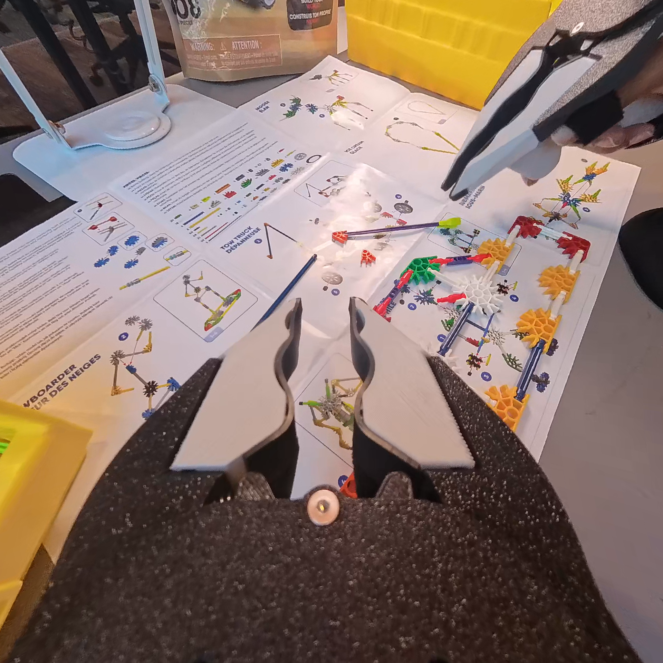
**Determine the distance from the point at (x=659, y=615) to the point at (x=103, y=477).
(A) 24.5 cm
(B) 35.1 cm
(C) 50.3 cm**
A

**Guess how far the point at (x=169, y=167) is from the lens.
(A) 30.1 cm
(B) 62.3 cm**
A

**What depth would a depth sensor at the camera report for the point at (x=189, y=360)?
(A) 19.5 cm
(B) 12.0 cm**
A

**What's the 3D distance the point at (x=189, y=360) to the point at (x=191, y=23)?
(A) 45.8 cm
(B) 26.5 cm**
A

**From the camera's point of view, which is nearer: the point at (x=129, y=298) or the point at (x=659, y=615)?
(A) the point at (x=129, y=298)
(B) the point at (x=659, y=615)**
B

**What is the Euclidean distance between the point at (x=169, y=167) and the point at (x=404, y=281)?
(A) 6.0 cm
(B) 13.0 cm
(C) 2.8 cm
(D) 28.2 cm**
D

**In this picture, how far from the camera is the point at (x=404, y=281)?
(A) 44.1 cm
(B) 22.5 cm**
B

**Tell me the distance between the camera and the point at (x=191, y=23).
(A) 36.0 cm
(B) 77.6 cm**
A

